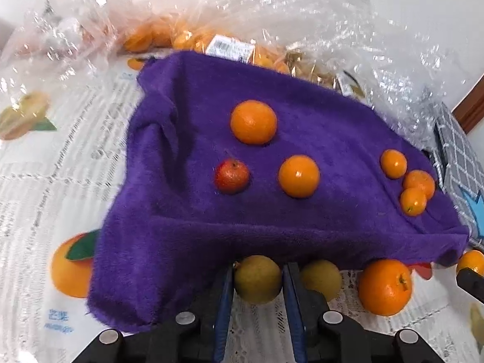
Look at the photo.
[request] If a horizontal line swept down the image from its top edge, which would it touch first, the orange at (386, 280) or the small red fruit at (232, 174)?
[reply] The small red fruit
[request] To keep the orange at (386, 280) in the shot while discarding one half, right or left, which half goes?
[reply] Left
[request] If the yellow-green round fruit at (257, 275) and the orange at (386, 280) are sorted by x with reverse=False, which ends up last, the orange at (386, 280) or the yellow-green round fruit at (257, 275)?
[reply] The orange
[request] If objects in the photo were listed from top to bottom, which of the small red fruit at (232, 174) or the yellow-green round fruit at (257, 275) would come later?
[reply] The yellow-green round fruit
